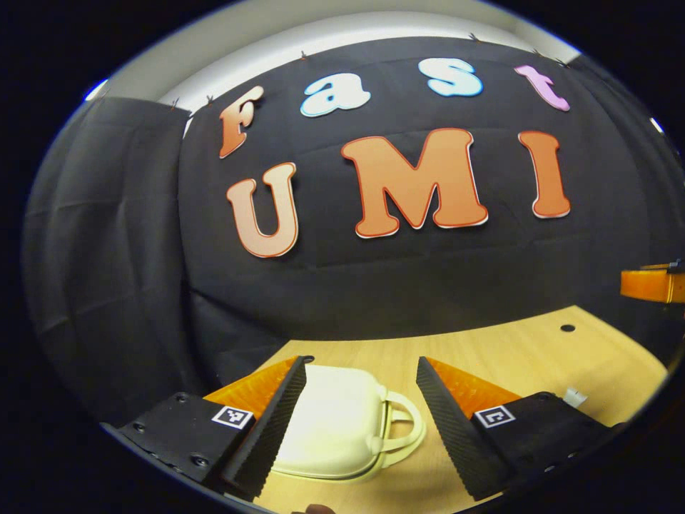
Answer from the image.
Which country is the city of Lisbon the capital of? Lisbon is the capital of Portugal.
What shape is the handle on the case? The handle is a curved loop.
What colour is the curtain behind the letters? Black
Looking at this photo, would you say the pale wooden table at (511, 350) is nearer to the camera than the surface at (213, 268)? yes
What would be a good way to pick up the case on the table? Grip it by its handle
